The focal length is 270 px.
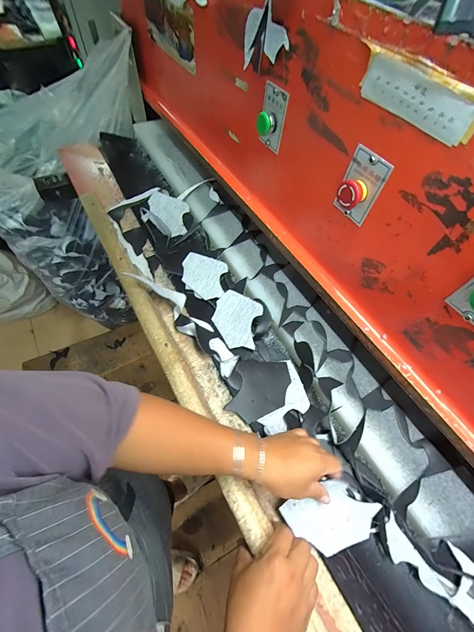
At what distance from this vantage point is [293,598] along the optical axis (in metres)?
0.28

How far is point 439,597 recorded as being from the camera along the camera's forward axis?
14.09 inches

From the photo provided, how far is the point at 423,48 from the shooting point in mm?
255

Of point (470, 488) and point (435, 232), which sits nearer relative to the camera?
point (435, 232)

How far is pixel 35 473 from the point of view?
0.20 m

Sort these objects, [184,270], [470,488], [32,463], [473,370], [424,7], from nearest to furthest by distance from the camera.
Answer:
1. [32,463]
2. [424,7]
3. [473,370]
4. [470,488]
5. [184,270]

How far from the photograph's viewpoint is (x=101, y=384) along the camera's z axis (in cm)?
30.2

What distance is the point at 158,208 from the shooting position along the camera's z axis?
0.68 metres

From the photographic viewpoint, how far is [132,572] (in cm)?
20.8

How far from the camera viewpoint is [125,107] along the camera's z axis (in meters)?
0.83

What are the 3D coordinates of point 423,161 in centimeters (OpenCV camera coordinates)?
(20.5, -16.9, 29.4)

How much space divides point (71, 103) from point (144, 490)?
1.09 meters

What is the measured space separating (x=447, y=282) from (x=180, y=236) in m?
0.55

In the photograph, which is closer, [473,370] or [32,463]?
[32,463]

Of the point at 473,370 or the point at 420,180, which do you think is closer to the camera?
the point at 420,180

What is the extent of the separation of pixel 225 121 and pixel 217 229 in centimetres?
24.9

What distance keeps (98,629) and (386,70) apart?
523mm

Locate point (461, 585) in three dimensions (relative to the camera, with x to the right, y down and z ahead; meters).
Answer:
(0.287, 0.344, 0.343)

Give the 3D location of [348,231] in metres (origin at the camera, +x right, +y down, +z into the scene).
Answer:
(0.176, -0.134, 0.424)

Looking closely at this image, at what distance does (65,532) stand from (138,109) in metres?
1.08

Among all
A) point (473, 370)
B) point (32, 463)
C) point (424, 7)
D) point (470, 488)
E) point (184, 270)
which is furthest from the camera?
point (184, 270)

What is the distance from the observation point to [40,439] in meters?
0.21

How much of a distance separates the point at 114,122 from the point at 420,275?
0.97m
